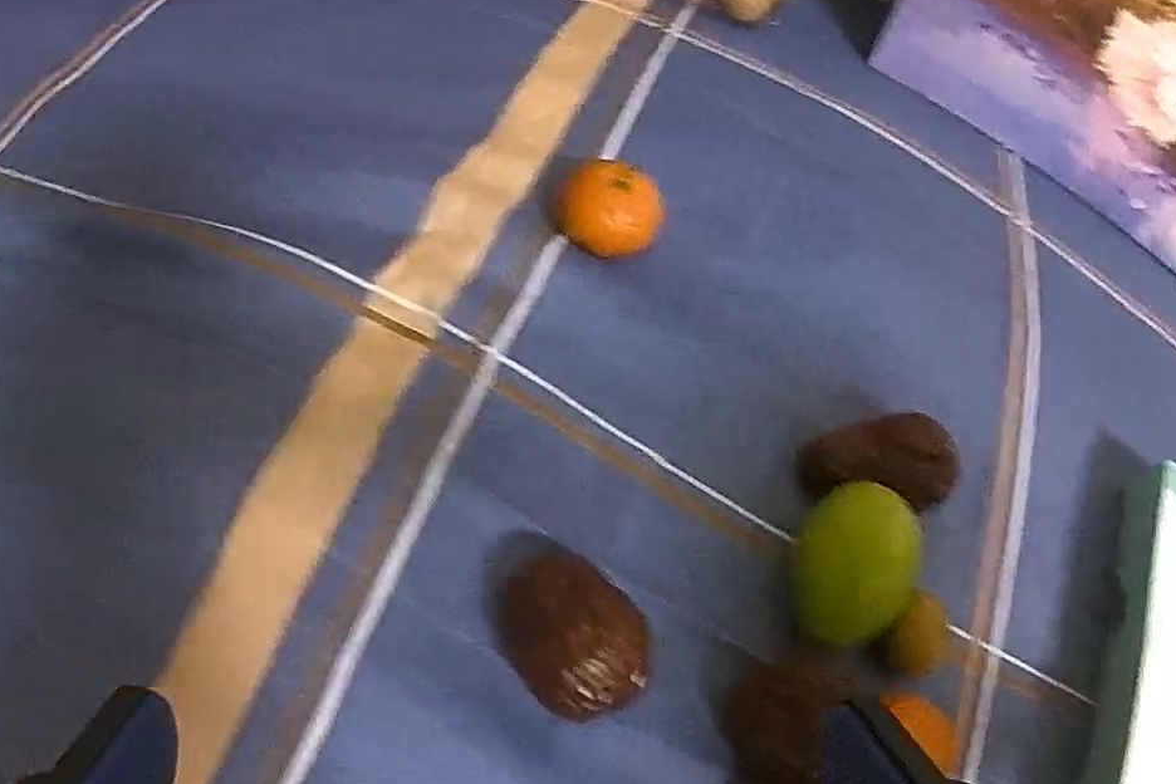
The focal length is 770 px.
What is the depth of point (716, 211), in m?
0.271
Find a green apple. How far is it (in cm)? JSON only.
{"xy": [856, 559], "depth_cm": 19.2}
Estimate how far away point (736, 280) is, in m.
0.259
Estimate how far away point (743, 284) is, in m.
0.259
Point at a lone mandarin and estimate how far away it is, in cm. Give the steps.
Pixel: (609, 205)
Edges: (558, 184), (656, 233)
Size in pixels = √((656 - 558)² + (233 - 184)²) = 110 px
Real size ≈ 3.6 cm
Distance from the camera = focal length × real size / size in pixels = 770 × 3.6 / 110 = 25.2 cm
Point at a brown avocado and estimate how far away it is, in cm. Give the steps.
Pixel: (577, 636)
Edges: (520, 680), (616, 585)
Size in pixels = √((616 - 520)² + (680 - 585)²) = 135 px
Real size ≈ 3.3 cm
Distance from the camera = focal length × real size / size in pixels = 770 × 3.3 / 135 = 18.8 cm
